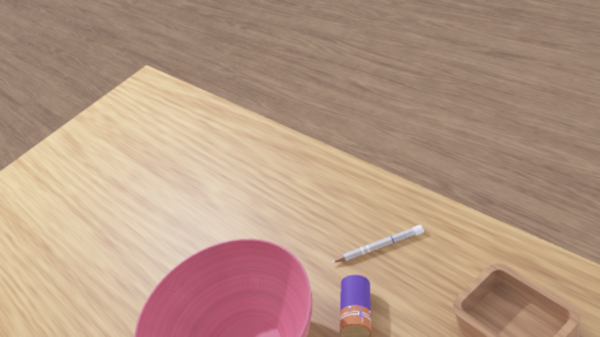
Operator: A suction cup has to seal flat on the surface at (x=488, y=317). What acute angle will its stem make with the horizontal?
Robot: ~90°.
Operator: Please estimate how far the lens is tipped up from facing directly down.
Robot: ~50°.
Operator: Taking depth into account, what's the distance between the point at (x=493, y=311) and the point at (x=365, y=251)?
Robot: ~131 mm.
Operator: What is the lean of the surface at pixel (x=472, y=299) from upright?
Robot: ~1°.
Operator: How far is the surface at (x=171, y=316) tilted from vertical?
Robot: ~34°.
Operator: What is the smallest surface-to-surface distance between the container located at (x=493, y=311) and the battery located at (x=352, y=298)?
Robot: ~69 mm.
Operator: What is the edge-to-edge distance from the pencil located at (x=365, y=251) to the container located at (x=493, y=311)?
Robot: ~84 mm.
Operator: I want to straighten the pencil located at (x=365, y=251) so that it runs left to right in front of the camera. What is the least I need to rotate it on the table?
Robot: ~13°.
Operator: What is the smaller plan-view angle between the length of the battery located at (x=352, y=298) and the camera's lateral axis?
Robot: ~86°.
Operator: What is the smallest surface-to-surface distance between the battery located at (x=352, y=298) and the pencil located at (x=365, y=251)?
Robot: ~34 mm.
